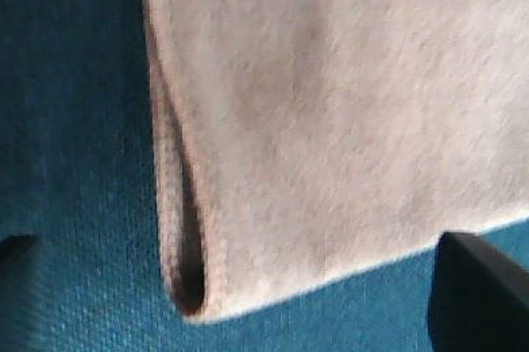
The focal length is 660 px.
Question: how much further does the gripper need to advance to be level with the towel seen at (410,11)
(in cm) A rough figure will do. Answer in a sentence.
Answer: For the fingertips to be even with the towel seen at (410,11), the arm must advance 8 centimetres.

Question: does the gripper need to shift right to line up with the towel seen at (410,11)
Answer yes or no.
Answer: yes

